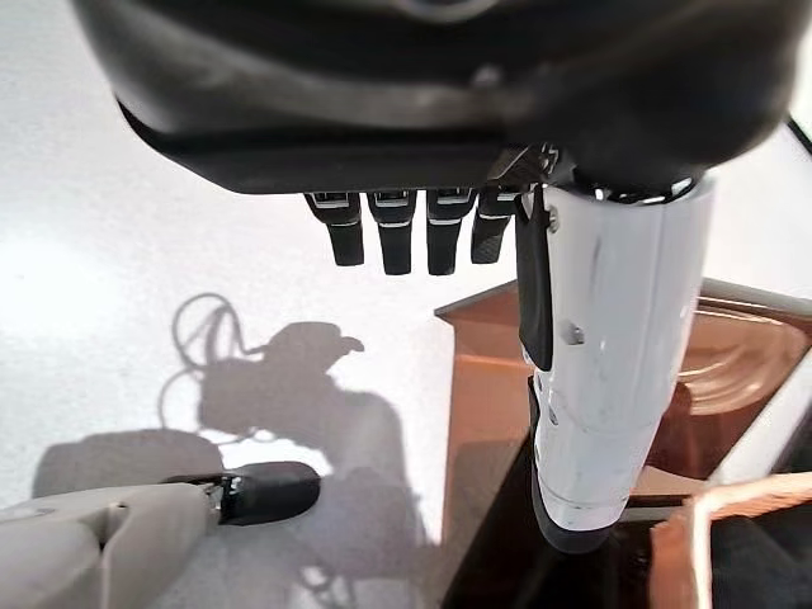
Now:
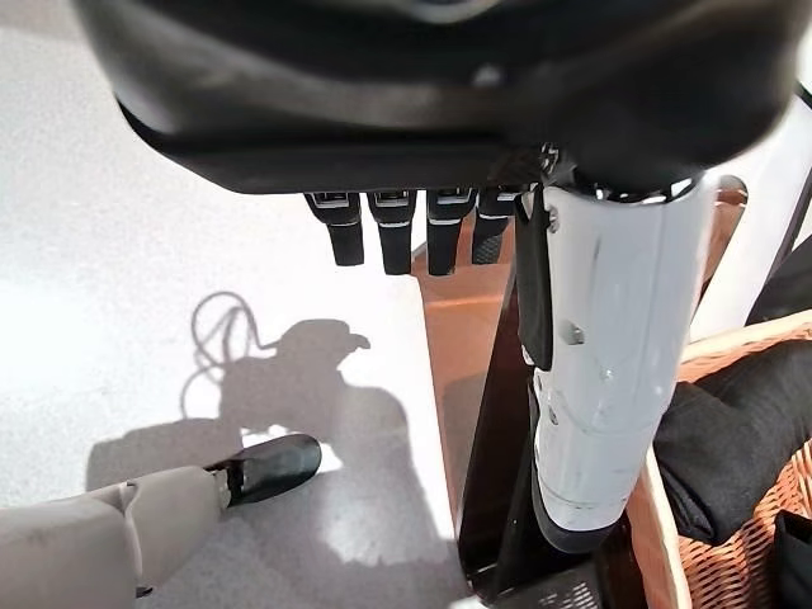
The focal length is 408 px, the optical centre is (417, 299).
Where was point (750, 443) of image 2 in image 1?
out of view
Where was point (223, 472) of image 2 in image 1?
[219, 489]
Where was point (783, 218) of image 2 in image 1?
out of view
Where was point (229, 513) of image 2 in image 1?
[211, 532]
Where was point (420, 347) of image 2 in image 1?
[442, 397]
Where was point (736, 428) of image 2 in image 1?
out of view
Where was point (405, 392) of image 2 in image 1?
[417, 442]
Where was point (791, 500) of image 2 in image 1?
out of view
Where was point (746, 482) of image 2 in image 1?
out of view
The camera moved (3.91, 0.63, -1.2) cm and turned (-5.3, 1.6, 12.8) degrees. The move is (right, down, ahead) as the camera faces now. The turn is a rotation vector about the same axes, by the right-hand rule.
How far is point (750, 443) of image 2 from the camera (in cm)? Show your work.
Same point in image 1: out of view, so can't triangulate
Estimated depth: about 24.8 cm
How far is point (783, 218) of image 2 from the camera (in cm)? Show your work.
Same point in image 1: out of view, so can't triangulate
Estimated depth: about 98.4 cm
